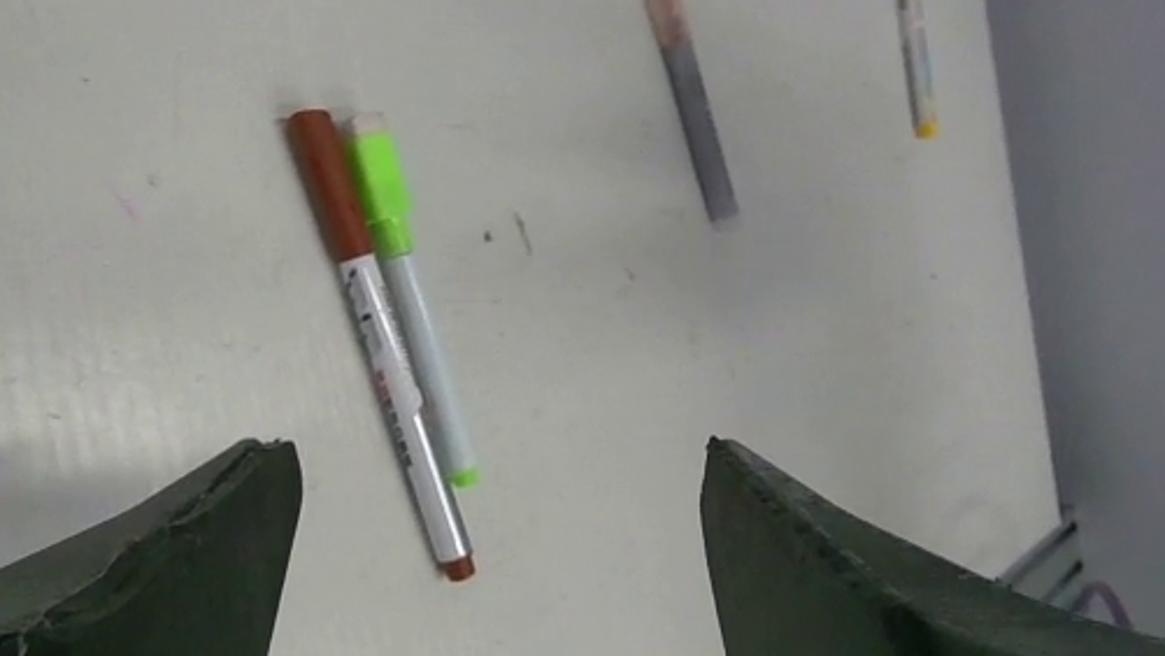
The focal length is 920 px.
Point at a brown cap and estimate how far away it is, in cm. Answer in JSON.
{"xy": [324, 182], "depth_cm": 24.9}
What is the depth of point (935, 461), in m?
0.511
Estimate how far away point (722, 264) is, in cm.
38.6
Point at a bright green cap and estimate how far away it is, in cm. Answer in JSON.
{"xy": [380, 184], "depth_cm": 25.7}
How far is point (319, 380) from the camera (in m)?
0.252
